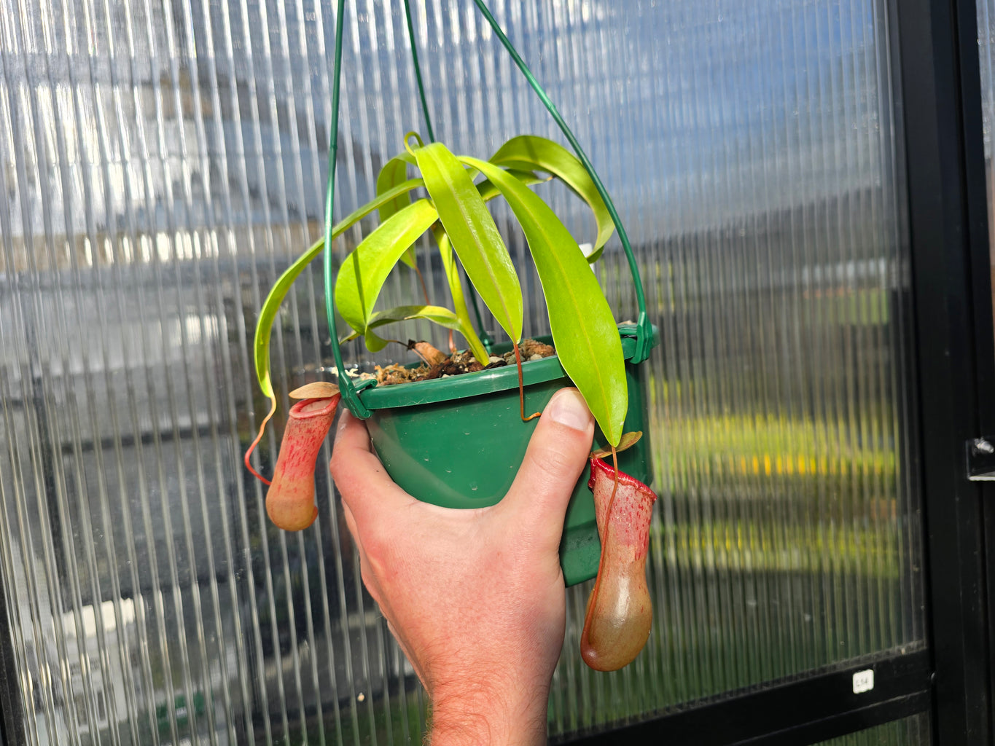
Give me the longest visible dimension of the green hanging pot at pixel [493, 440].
Maybe 5.4 inches.

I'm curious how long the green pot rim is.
Approximately 5.3 inches.

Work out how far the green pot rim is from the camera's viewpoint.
Roughly 13.8 inches from the viewpoint.

